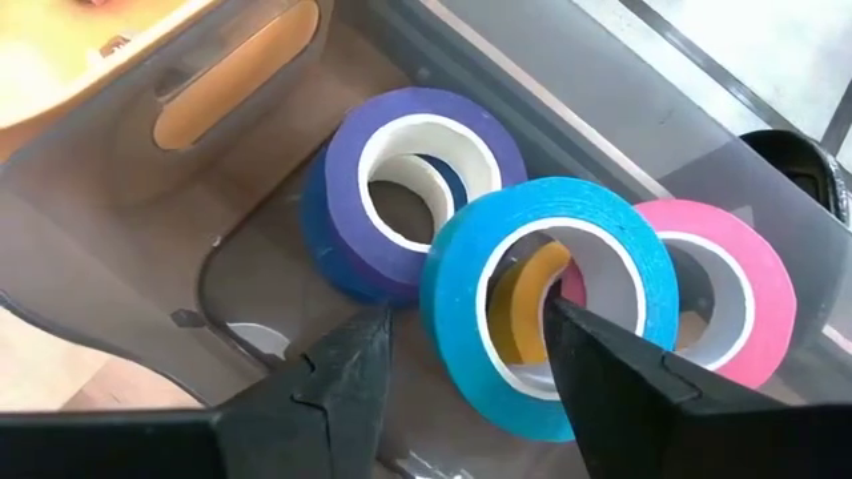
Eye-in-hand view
**what's the in-plane offset to the purple roll at pixel (x=408, y=181) from the tool tip's line
(in inches)**
Approximately 0.8 inches left and 0.7 inches up.

**Sideways adjustment for the pink roll at pixel (x=719, y=293) in inches?**
Estimate: 3.0 inches right.

**Find the distance between the pink roll at pixel (x=719, y=293) and the camera. (in inches)**
About 5.2 inches.

**Could you work out the full three-part move from my fingertips to the light blue tape roll at pixel (x=461, y=301) in inches?**
Should be 0.2 inches left, 0.3 inches up and 0.4 inches back.

**Question for the scene: gripper goes 6.4 inches ahead in its facing direction — is the purple roll at pixel (x=408, y=181) still beyond it? Reply YES or NO.**
NO.

